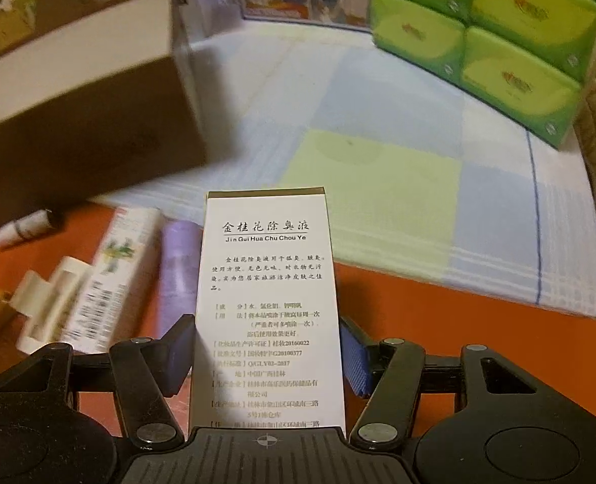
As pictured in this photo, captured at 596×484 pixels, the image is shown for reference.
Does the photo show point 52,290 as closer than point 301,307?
No

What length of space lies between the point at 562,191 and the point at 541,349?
0.160 m

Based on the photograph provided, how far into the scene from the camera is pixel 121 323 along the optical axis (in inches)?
9.25

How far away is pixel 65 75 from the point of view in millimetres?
301

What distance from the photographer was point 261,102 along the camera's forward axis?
38.7 cm

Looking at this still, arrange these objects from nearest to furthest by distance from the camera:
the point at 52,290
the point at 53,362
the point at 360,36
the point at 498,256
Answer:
the point at 53,362, the point at 52,290, the point at 498,256, the point at 360,36

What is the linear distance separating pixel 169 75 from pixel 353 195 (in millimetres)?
173

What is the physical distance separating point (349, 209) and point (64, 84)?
0.289 metres

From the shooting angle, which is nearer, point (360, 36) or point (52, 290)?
point (52, 290)

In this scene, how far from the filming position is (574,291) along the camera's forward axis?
23.4 centimetres

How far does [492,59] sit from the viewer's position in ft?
1.022

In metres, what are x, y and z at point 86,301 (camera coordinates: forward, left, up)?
(0.237, 0.149, -0.043)

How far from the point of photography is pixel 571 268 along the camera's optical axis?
9.66 inches

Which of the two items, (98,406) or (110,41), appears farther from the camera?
(110,41)

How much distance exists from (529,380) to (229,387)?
92 millimetres

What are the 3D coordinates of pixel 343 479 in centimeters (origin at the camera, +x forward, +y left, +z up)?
(4.8, -0.7, -3.5)

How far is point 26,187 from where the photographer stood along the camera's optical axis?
0.285m

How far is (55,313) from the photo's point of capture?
9.05 inches

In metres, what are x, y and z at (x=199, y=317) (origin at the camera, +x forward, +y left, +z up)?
(0.134, 0.036, -0.028)

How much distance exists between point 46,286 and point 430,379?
0.268 metres

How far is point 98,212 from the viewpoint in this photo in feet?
1.054

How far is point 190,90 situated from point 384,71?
22.9 centimetres

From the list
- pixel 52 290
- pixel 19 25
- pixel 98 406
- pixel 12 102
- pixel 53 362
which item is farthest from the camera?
pixel 19 25
